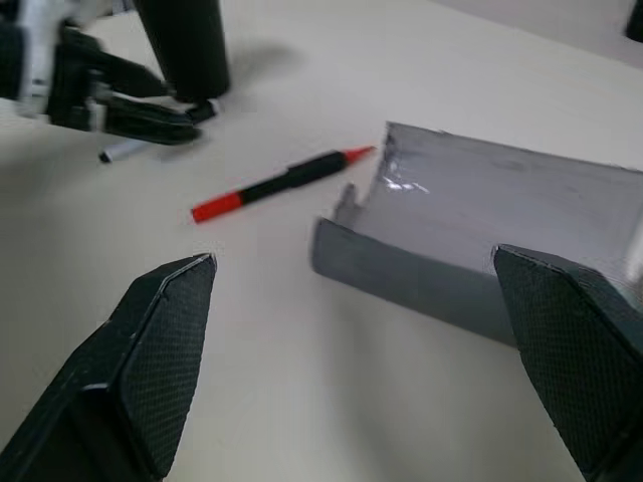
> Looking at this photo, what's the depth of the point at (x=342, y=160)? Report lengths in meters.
0.281
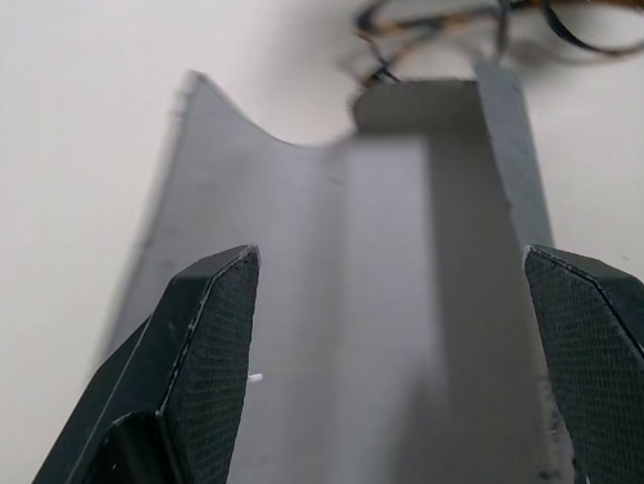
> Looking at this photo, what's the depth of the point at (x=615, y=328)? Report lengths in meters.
0.067
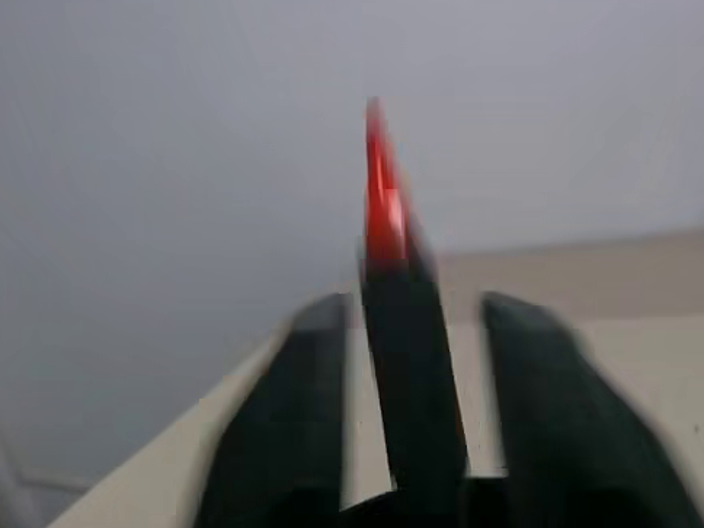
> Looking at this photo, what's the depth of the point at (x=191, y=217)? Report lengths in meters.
0.812
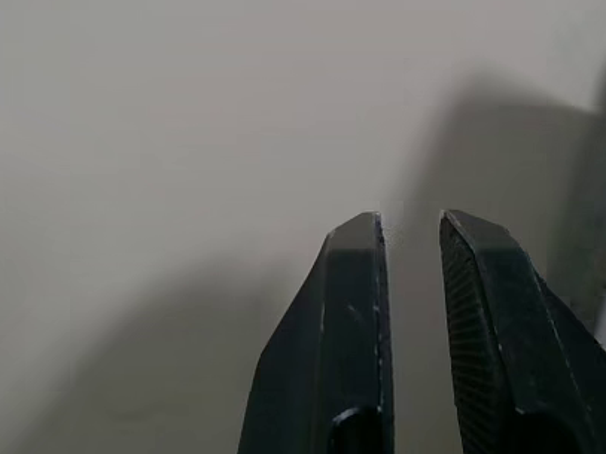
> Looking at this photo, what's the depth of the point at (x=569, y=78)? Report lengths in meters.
0.165
